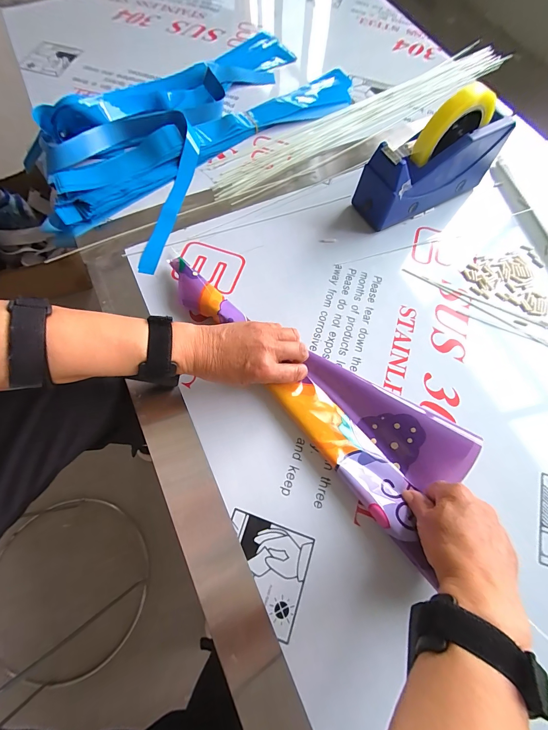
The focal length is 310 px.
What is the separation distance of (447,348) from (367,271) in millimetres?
150

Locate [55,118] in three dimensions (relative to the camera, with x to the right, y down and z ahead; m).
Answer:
(-0.350, -0.394, 0.492)

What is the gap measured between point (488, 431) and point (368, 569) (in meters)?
0.208

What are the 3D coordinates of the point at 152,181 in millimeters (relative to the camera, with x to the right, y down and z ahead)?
(-188, -286, 478)

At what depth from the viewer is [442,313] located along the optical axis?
1.363 feet

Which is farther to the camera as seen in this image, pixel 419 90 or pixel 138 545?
pixel 138 545

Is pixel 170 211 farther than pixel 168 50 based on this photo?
No

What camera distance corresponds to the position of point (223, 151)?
0.519 meters

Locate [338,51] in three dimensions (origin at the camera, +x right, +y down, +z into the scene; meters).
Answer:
(0.145, -0.711, 0.696)

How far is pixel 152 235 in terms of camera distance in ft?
1.481

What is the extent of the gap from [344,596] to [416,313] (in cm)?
34.0

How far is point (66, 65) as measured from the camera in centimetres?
60.5

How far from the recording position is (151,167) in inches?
18.84

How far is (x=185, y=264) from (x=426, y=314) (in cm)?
32.9

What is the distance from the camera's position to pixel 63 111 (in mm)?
480

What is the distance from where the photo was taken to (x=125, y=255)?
0.437 metres

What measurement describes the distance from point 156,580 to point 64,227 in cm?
76.1

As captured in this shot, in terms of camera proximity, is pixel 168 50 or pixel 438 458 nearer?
pixel 438 458

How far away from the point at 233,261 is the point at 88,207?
22.6 centimetres

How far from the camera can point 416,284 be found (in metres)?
0.428

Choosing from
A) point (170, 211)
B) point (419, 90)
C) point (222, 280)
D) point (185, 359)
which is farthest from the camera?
point (419, 90)

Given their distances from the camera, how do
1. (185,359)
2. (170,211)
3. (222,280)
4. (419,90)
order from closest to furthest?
(185,359)
(222,280)
(170,211)
(419,90)

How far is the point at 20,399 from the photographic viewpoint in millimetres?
309
